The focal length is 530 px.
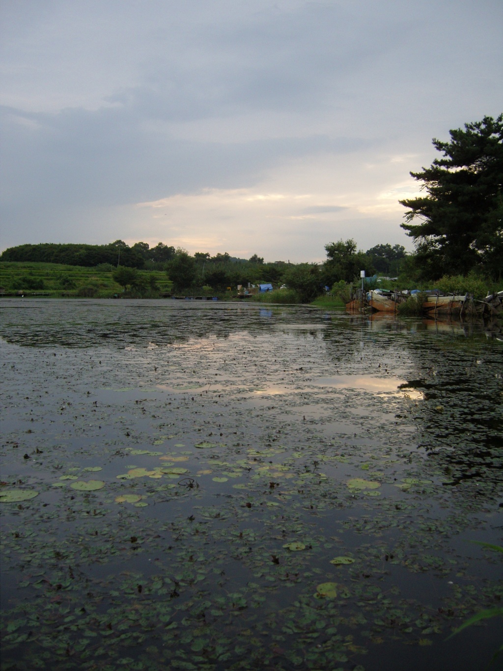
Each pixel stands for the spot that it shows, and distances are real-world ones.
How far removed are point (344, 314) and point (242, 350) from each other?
24.9 meters

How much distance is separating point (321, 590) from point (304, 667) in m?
0.60

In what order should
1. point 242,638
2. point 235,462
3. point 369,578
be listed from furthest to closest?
point 235,462 → point 369,578 → point 242,638

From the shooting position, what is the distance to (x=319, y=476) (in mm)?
4859

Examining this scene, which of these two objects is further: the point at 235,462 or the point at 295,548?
the point at 235,462

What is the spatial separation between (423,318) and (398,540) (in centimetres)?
3127

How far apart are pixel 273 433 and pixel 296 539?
263 centimetres

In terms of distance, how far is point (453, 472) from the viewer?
198 inches

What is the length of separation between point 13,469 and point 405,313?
34.1 m

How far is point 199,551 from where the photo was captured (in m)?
3.46

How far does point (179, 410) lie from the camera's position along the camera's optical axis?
736 cm

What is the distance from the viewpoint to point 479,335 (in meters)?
20.1

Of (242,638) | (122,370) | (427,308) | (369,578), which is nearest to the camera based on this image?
(242,638)

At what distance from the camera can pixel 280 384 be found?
951cm

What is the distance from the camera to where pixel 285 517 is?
3971mm

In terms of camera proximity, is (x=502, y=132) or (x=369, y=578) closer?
(x=369, y=578)

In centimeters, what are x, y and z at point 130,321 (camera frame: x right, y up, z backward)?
(-628, 71, -2730)

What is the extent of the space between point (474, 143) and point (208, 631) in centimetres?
3920

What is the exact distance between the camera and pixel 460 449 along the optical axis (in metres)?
5.78

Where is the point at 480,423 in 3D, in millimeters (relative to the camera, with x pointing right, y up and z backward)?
(2968, -1141, -6836)

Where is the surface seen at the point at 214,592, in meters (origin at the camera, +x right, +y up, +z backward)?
(-0.21, -1.47, -3.01)

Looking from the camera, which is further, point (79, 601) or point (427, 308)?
point (427, 308)

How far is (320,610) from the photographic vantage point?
2.86 meters
